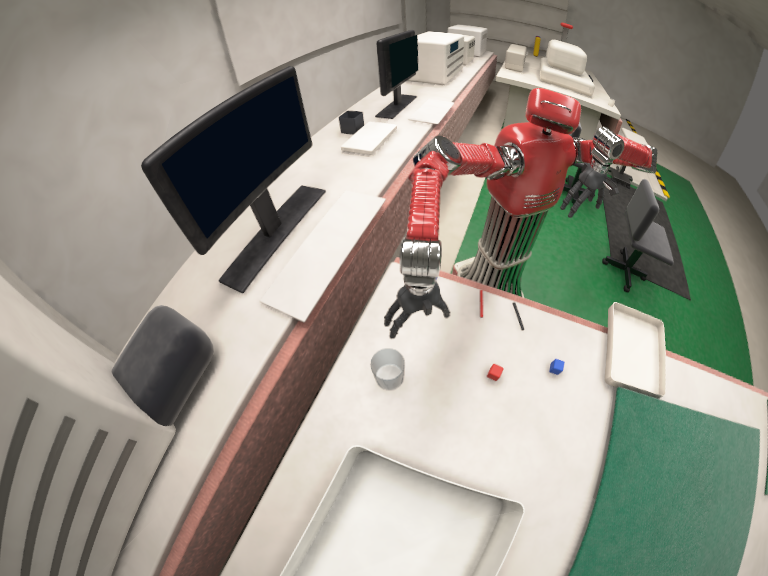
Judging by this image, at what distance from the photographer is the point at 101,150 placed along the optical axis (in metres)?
1.18

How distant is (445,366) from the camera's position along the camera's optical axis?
3.165ft

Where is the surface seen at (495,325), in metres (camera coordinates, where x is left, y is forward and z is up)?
(-0.403, 1.034, -0.136)

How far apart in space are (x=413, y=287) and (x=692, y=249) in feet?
12.71

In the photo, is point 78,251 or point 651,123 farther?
point 651,123

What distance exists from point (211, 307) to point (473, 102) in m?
3.22

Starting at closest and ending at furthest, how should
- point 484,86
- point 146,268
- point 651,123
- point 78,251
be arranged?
point 78,251 < point 146,268 < point 484,86 < point 651,123

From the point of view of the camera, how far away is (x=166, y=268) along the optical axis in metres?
2.04

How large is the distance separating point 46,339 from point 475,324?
1.43 m

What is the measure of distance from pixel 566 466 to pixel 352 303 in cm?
115.4

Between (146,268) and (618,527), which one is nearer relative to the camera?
(618,527)

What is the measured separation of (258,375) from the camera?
3.227ft

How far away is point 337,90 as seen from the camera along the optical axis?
327.9 centimetres

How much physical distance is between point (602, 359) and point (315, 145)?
79.10 inches

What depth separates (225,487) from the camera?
0.82 m

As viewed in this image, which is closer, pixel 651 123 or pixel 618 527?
pixel 618 527

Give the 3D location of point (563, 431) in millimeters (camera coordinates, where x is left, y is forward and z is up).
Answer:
(-590, 790, -471)

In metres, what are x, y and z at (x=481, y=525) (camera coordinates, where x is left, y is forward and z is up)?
(-0.285, 0.656, -0.694)

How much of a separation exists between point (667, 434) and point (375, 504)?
1079 mm

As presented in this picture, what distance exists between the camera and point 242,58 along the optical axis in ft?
5.95

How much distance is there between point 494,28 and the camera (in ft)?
12.80

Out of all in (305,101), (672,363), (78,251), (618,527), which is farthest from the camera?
(305,101)

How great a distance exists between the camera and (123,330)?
1740mm
